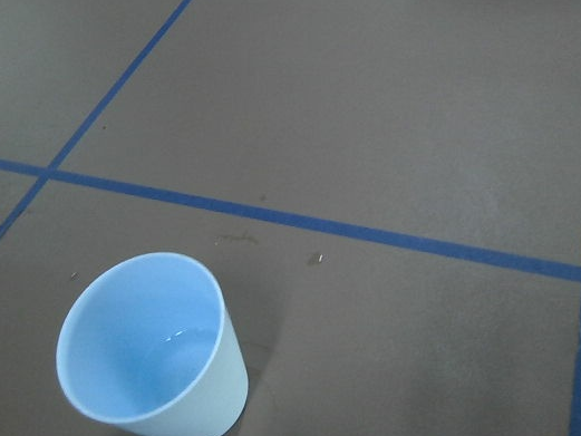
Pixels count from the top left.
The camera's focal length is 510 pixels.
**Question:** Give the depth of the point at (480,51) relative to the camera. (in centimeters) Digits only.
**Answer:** 41.2

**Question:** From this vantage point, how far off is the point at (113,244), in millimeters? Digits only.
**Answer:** 361

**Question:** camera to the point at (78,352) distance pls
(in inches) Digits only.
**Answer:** 9.0

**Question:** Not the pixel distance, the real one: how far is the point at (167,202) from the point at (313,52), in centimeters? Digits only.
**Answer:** 18.7

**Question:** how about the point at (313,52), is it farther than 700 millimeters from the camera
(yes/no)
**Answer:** No

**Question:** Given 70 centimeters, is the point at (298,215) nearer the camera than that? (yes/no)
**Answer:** Yes

